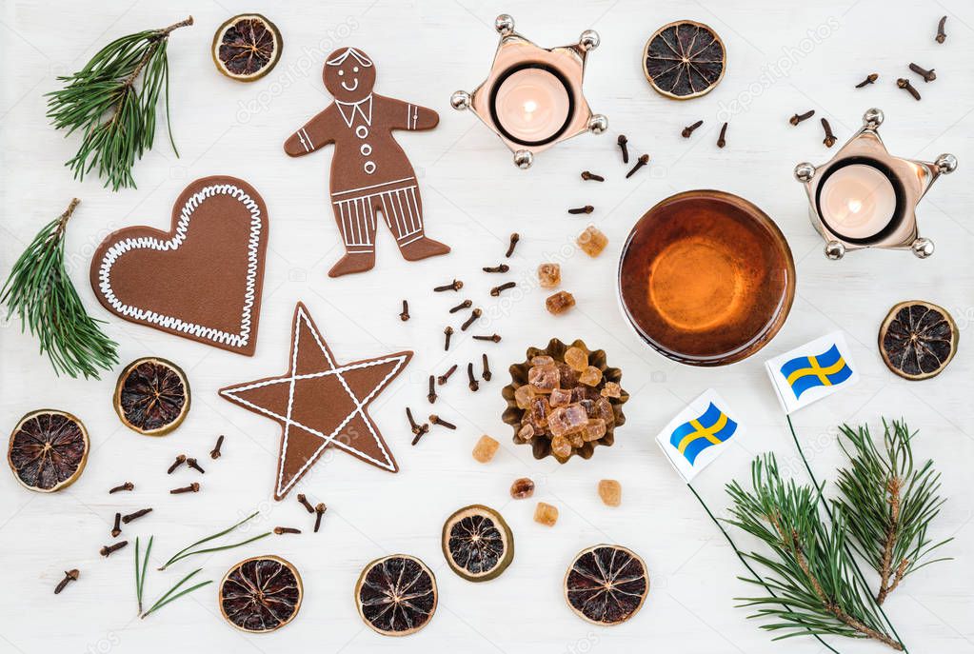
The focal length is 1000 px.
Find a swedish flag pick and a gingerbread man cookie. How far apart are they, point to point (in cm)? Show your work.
Swedish flag pick: at (812, 371), depth ≈ 51.3 cm
Gingerbread man cookie: at (368, 163), depth ≈ 51.7 cm
Offset across the image ≈ 25.3 cm
Depth offset = 51.7 − 51.3 = 0.4 cm
Straight-line distance = √(offset across the image² + depth offset²) = √(25.3² + 0.4²) = 25.3 cm
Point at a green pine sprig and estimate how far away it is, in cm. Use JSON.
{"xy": [888, 504], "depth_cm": 50.7}
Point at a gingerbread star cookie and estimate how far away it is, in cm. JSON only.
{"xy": [321, 403], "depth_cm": 51.7}
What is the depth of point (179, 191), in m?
0.521
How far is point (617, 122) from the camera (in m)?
0.519
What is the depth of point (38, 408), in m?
0.522
